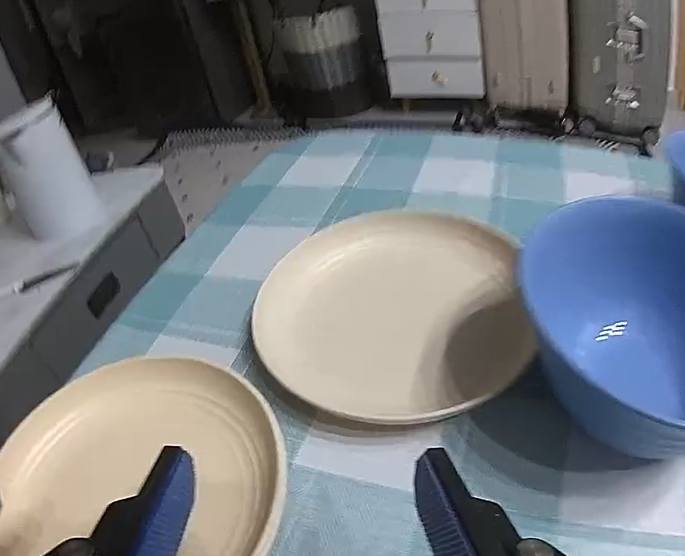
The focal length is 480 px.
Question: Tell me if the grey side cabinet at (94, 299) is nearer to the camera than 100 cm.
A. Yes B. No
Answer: A

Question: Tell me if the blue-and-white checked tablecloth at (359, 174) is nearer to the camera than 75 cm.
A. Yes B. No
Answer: A

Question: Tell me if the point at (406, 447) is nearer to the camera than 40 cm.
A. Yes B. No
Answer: A

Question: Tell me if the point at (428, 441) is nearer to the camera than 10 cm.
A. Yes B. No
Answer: B

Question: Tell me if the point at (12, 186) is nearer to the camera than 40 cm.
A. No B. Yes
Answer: A

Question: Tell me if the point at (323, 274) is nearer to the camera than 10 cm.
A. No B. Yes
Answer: A

